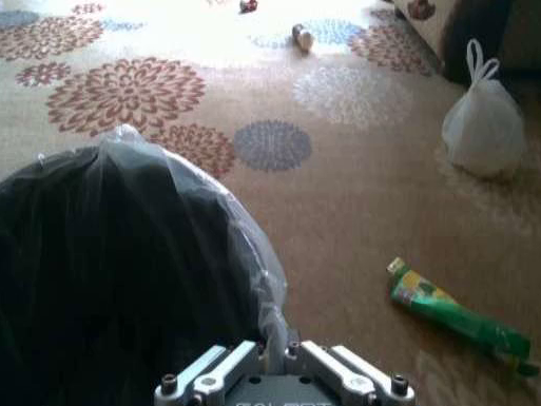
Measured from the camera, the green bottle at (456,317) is 59 centimetres away.
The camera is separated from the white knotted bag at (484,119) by 93 centimetres.
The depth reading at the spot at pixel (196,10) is 206 centimetres.
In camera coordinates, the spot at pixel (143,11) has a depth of 205 centimetres.
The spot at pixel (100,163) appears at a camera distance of 21 centimetres.
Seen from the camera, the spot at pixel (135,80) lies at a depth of 136 centimetres.
